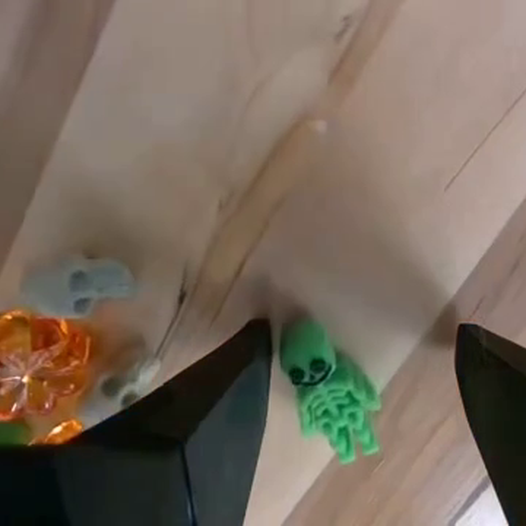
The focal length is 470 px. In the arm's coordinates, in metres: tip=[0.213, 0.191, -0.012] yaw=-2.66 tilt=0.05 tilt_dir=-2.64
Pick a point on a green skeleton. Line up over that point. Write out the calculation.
Green skeleton: at (336, 393)
Spot straight below the gripper: (370, 342)
Error right in the picture: about -0.009 m
Error up in the picture: about -0.007 m
Picture right, in the arm's axes = (cos(yaw), sin(yaw)) = (cos(-2.66), sin(-2.66)) = (-0.886, -0.463)
Picture up, in the arm's axes = (-sin(yaw), cos(yaw)) = (0.463, -0.886)
Move = error right * picture right + error up * picture up = -0.009 * (-0.886, -0.463) + (-0.007) * (0.463, -0.886) = (0.005, 0.010) m
New position = tip + move = (0.213, 0.191) + (0.005, 0.010) = (0.218, 0.201) m
Length of the move = sqrt(0.005^2 + 0.010^2) = 0.011 m
Already lined up (within 0.02 m)? 0.011 < 0.02, so yes
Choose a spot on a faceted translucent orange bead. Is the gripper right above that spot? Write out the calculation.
Faceted translucent orange bead: at (21, 358)
Spot straight below the gripper: (370, 342)
Error right in the picture: about -0.071 m
Error up in the picture: about 0.006 m (measured in the arm's xy plane; from this camera angle, the point appears below the landing spot)
Picture right, in the arm's axes = (cos(yaw), sin(yaw)) = (cos(-2.66), sin(-2.66)) = (-0.886, -0.463)
Picture up, in the arm's axes = (-sin(yaw), cos(yaw)) = (0.463, -0.886)
Move = error right * picture right + error up * picture up = -0.071 * (-0.886, -0.463) + 0.006 * (0.463, -0.886) = (0.066, 0.028) m
New position = tip + move = (0.213, 0.191) + (0.066, 0.028) = (0.279, 0.219) m
Length of the move = sqrt(0.066^2 + 0.028^2) = 0.072 m
Lined up (within 0.02 m)? 0.072 >= 0.02, so no
